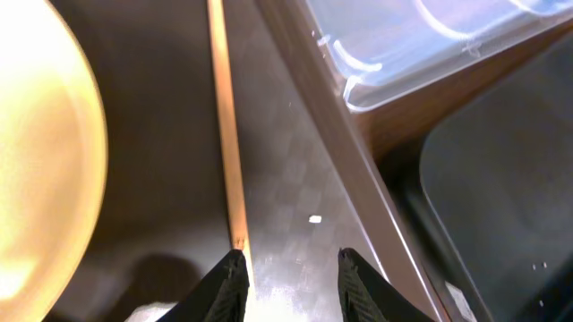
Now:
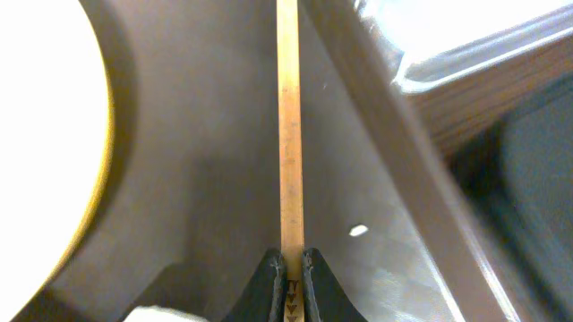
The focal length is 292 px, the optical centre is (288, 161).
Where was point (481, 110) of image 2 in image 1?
[399, 125]
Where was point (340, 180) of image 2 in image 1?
[302, 181]
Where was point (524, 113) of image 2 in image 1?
[424, 127]
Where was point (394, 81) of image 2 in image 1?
[342, 101]
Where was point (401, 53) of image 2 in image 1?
[346, 78]
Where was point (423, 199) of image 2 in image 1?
[362, 193]
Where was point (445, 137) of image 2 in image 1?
[376, 145]
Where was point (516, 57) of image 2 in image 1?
[421, 86]
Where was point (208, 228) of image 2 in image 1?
[193, 228]
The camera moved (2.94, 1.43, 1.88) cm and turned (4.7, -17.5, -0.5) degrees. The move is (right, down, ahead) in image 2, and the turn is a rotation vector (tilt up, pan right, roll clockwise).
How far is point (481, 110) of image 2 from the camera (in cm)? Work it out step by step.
In image 1: (399, 125)
Lens distortion: small
Without the rotation = (399, 125) rotated by (-4.7, 17.5, 0.5) degrees = (518, 146)
Shift in x = 518 - 481 = 37 px
Pixels from centre = 518 - 288 = 230 px
Depth = (focal length * move right - pixels from centre * move ahead) / shift = (292 * 2.94 - 230 * 1.88) / 37 = (858.48 - 432.4) / 37 = 426.08 / 37 = 11.5 cm
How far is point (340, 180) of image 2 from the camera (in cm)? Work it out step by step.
In image 1: (302, 181)
Lens distortion: small
Without the rotation = (302, 181) rotated by (-4.7, 17.5, 0.5) degrees = (396, 208)
Shift in x = 396 - 340 = 56 px
Pixels from centre = 396 - 288 = 108 px
Depth = (focal length * move right - pixels from centre * move ahead) / shift = (292 * 2.94 - 108 * 1.88) / 56 = (858.48 - 203.04) / 56 = 655.44 / 56 = 11.7 cm
